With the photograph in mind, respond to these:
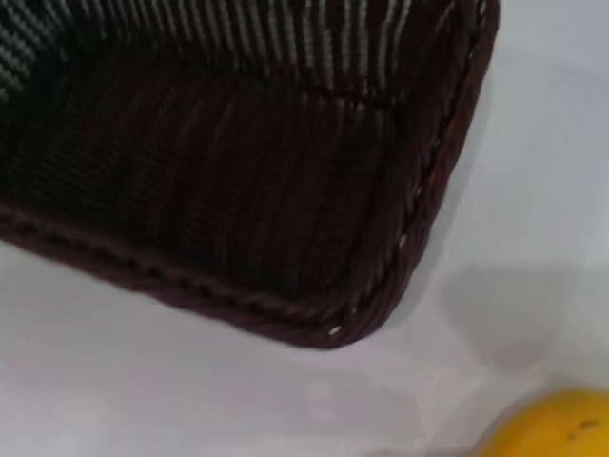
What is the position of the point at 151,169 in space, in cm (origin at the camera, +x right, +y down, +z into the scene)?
(-10.9, -4.1, 39.5)

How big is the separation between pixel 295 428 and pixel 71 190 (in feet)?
0.714

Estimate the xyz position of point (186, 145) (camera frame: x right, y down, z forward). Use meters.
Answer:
(-0.087, -0.059, 0.400)

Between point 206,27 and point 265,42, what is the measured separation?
0.137ft

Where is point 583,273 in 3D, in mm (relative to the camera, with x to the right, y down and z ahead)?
(162, 26, 345)

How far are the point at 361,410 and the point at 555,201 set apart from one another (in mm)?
176

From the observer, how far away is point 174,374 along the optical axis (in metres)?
0.352

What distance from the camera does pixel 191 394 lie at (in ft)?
1.134

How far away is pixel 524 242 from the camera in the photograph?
0.355 metres

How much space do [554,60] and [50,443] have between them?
0.406 m

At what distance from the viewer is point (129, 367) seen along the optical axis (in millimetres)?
357

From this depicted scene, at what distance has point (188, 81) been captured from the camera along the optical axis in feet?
1.372

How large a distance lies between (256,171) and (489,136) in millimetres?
157

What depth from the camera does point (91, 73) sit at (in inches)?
16.83

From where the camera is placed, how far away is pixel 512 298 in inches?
13.53

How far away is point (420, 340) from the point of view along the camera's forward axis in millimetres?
341

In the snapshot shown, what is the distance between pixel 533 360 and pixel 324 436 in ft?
0.412

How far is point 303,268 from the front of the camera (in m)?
0.359
